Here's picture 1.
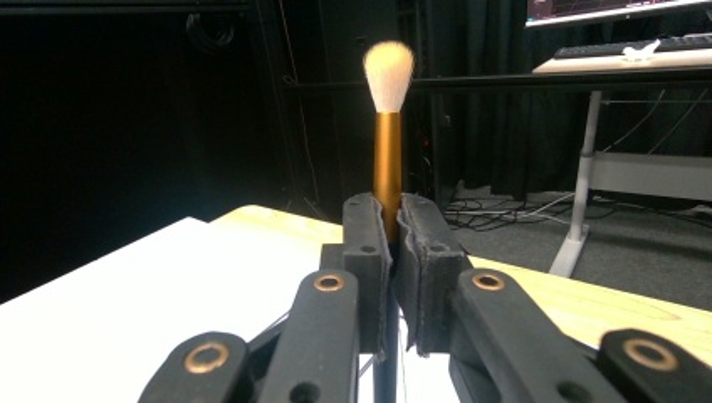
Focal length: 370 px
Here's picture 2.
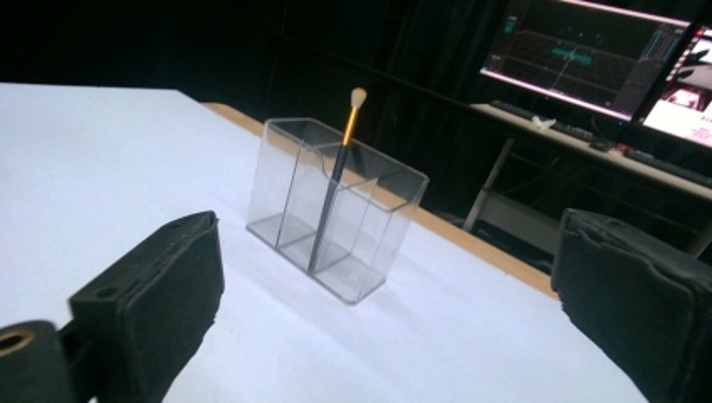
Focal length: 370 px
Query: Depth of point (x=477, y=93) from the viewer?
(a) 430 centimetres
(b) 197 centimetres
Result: b
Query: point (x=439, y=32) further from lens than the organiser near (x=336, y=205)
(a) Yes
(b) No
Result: a
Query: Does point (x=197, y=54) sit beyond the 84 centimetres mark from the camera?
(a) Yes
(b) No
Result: a
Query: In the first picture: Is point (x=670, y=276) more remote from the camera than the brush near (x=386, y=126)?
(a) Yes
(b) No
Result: a
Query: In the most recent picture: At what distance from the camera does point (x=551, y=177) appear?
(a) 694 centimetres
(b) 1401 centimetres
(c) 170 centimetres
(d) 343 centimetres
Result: c
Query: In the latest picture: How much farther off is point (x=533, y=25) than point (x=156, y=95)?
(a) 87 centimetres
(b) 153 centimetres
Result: a
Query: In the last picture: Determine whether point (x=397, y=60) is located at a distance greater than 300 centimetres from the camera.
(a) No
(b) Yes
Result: a
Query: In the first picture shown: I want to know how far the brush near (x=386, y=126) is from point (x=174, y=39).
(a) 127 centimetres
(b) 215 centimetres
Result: a
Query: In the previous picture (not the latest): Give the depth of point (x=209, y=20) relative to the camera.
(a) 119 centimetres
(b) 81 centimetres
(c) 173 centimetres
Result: a
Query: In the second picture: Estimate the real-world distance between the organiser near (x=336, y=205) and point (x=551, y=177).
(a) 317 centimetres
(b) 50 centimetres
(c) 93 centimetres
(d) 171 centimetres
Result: d
